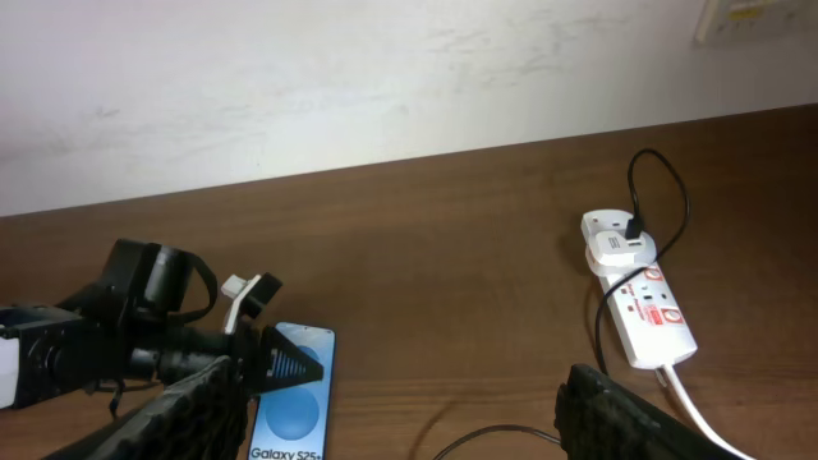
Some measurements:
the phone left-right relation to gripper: left
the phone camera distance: 43.6 centimetres
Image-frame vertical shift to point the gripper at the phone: down
